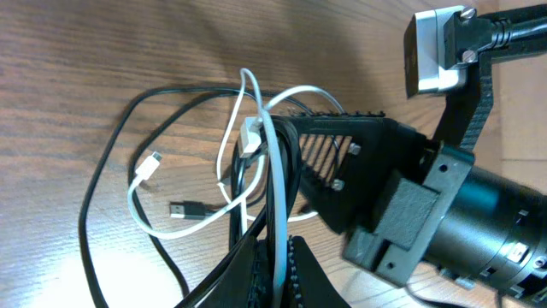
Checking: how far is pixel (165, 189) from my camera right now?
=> approximately 10.5 inches
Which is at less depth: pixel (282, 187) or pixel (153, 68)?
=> pixel (282, 187)
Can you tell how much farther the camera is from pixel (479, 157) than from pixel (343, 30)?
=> approximately 9.0 inches
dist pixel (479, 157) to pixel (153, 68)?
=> approximately 26.9 inches
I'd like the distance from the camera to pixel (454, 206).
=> approximately 5.2 inches
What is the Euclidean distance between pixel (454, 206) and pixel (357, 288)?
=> approximately 13.1 inches
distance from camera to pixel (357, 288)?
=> approximately 16.2 inches
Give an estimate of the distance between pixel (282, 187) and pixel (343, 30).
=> approximately 14.4 inches
